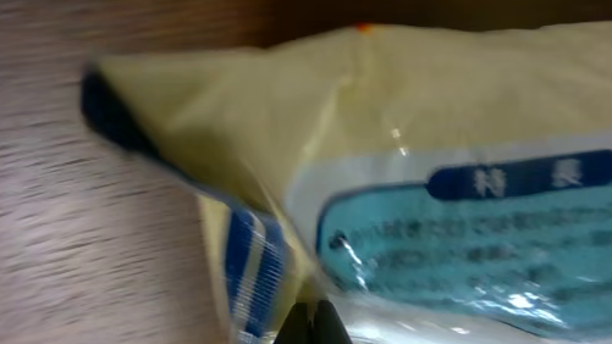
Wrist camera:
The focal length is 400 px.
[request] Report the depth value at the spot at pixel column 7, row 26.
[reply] 2.6 in
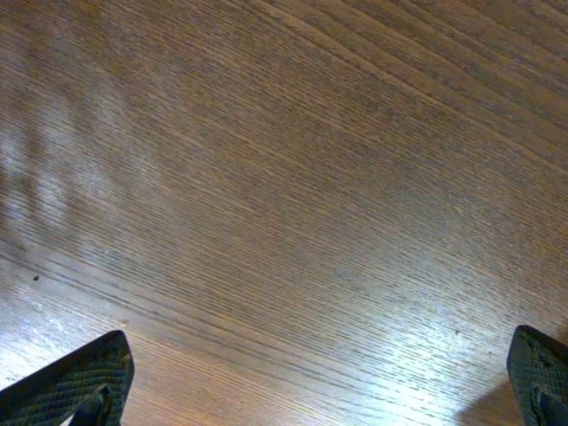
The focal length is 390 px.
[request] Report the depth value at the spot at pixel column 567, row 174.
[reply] 5.6 in
